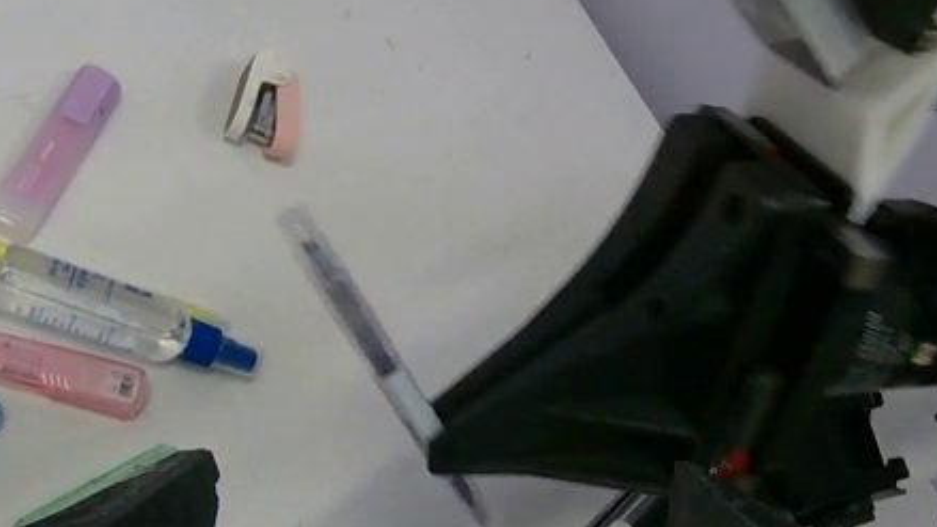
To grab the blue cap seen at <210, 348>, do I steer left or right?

left

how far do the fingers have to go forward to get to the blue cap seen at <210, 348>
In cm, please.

around 20.3 cm

